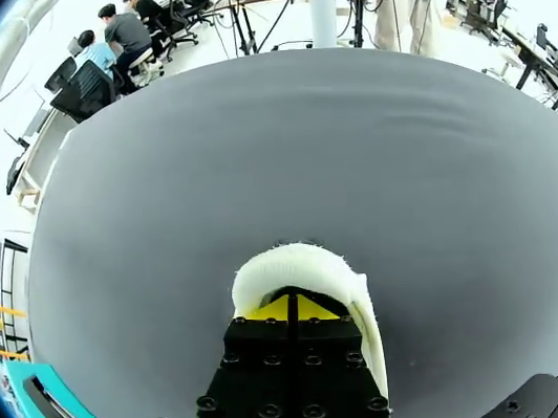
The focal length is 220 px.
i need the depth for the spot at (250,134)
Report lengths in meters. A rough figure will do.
0.25 meters.
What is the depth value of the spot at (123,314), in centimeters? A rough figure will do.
20 centimeters.
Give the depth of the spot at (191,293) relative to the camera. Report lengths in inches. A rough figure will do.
8 inches.
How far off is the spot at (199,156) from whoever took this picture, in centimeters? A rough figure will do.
25 centimeters.
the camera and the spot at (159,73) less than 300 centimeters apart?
Yes.
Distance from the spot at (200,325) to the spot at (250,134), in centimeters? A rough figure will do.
21 centimeters.
